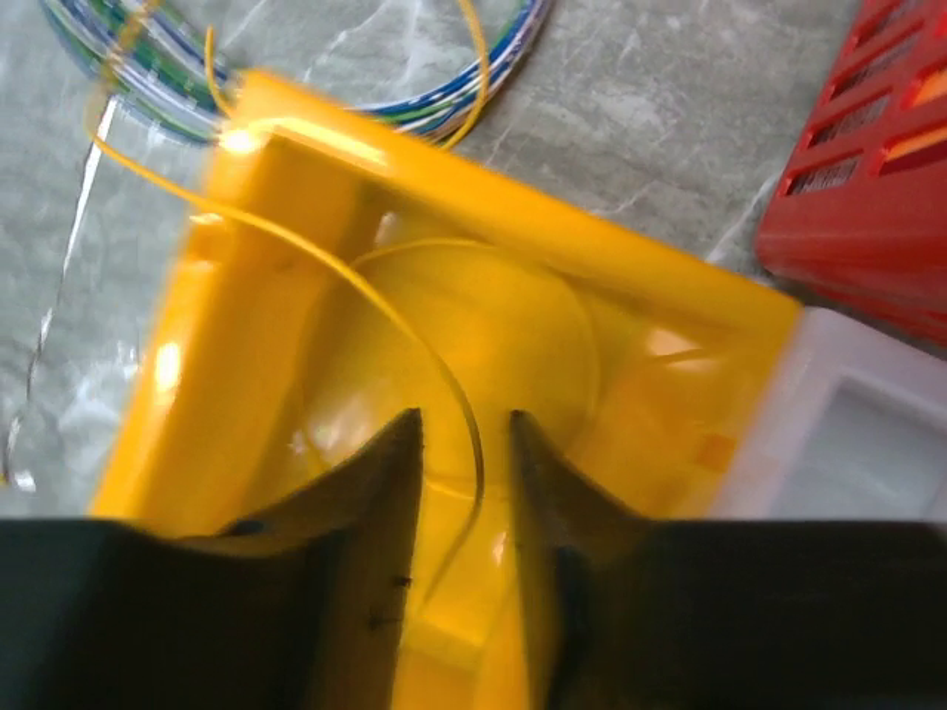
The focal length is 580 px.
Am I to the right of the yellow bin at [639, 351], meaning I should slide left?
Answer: no
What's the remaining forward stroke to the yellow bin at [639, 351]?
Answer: The yellow bin at [639, 351]: 4.2 centimetres.
